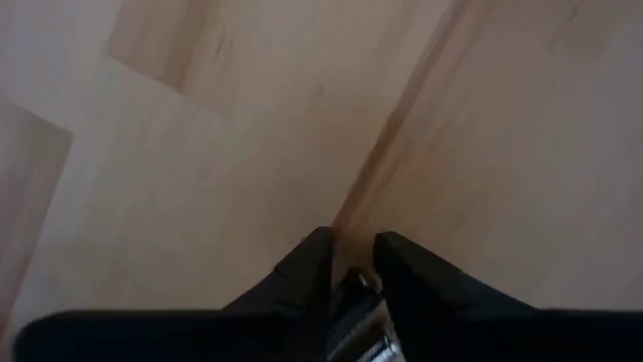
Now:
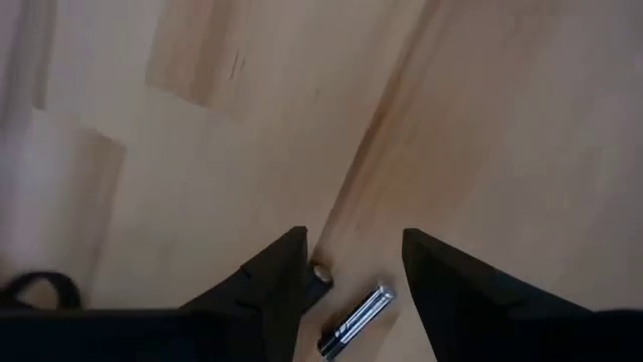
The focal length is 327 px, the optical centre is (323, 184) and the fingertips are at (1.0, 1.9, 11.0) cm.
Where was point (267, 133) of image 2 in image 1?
[258, 134]
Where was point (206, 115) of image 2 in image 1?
[182, 103]
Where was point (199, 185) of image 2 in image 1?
[165, 191]
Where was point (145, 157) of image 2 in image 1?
[98, 149]
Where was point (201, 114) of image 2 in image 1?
[176, 101]
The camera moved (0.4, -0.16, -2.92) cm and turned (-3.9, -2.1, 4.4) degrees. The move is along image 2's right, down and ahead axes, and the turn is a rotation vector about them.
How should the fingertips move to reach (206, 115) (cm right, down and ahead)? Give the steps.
Same point in image 1: (182, 103)
Lens distortion: small
Without the rotation = (182, 103) rotated by (3.9, 2.1, -4.4) degrees = (187, 91)
Parallax in y = 91 - 115 = -24 px
Pixels from centre = 91 - 184 = -93 px
Depth = (focal length * move down - pixels from centre * move ahead) / parallax = (327 * (-0.16) - (-93) * (-2.92)) / (-24) = (-52.32 - 271.56) / (-24) = -323.88 / (-24) = 13.5 cm
Right of the camera = (x - centre x) * depth / focal length = (206 - 323) * 13.5 / 327 = -4.8 cm
Down from the camera = (y - centre y) * depth / focal length = (115 - 184) * 13.5 / 327 = -2.8 cm
Offset = (right, down, depth) - fingertips = (-4.8, -2.8, 13.5) - (1.0, 1.9, 11.0) = (-5.8, -4.7, 2.5) cm
If I closed now, would that point be between the fingertips? no
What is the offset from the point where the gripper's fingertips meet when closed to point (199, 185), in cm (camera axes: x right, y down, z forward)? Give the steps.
Same point in image 1: (165, 191)
Lens distortion: small
Without the rotation = (165, 191) rotated by (3.9, 2.1, -4.4) degrees = (180, 180)
Parallax in x = 180 - 199 = -19 px
Pixels from centre = 180 - 323 = -143 px
Depth = (focal length * move right - pixels from centre * move ahead) / parallax = (327 * 0.4 - (-143) * (-2.92)) / (-19) = (130.8 - 417.56) / (-19) = -286.76 / (-19) = 15.1 cm
Right of the camera = (x - centre x) * depth / focal length = (199 - 323) * 15.1 / 327 = -5.7 cm
Down from the camera = (y - centre y) * depth / focal length = (185 - 184) * 15.1 / 327 = 0.0 cm
Offset = (right, down, depth) - fingertips = (-5.7, 0.0, 15.1) - (1.0, 1.9, 11.0) = (-6.7, -1.9, 4.1) cm
If I closed now, would that point be between the fingertips? no
